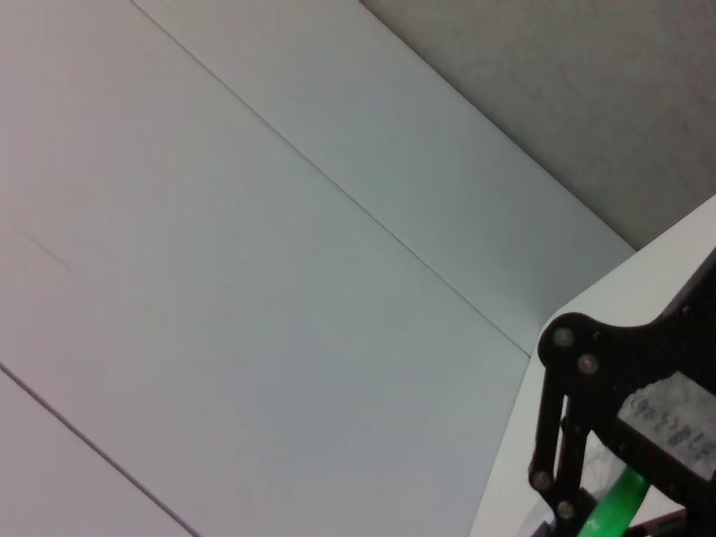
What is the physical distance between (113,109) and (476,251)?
1.470 feet

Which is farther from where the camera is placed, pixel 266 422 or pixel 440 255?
pixel 440 255

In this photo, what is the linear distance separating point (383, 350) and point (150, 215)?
10.21 inches

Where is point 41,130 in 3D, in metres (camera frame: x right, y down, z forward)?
(-0.272, -0.124, 0.606)

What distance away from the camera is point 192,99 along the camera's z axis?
722 millimetres

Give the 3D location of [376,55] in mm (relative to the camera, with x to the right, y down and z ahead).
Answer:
(36, -300, 948)

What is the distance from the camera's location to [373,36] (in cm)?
96.8

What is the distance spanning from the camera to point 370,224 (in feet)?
2.523

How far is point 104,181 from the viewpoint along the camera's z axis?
61.3cm

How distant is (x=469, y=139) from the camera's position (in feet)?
3.165

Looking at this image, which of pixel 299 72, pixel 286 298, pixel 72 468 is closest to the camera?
pixel 72 468

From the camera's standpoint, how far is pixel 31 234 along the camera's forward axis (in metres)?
0.553

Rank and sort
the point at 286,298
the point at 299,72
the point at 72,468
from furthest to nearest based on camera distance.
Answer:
1. the point at 299,72
2. the point at 286,298
3. the point at 72,468

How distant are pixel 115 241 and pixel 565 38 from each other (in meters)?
0.631

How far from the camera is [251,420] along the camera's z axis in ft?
1.872

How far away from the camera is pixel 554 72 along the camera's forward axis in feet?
3.039

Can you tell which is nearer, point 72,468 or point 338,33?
point 72,468

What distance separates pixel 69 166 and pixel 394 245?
0.347m

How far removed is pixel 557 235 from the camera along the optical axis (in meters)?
0.956

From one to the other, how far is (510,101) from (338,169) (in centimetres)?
33.5

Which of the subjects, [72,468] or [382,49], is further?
[382,49]

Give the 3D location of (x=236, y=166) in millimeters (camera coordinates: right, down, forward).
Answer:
(-118, -109, 706)

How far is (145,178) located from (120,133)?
5.2cm
